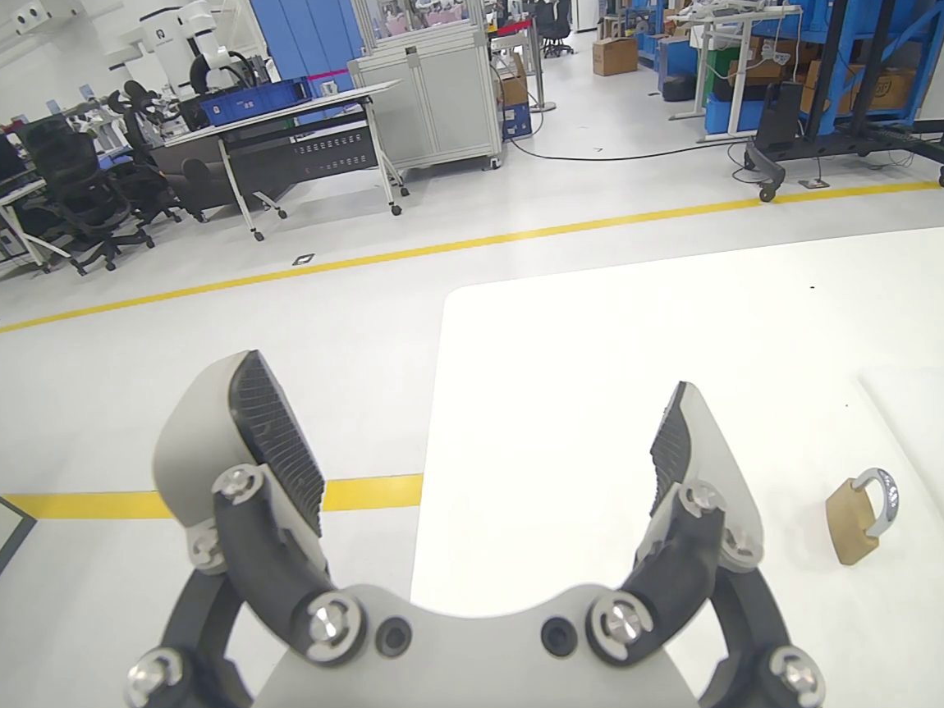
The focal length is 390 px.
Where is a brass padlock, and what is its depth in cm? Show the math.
Position in the image: (856, 532)
Opposite edges: (846, 481), (878, 544)
Span in the image = √((878 - 846)² + (544 - 481)²) = 71 px
Actual span ≈ 4.0 cm
Distance from the camera = focal length × actual span / span in the image = 390 × 4.0 / 71 = 22.0 cm
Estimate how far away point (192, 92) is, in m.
3.173
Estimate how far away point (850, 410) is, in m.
0.306
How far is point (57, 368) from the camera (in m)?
2.110
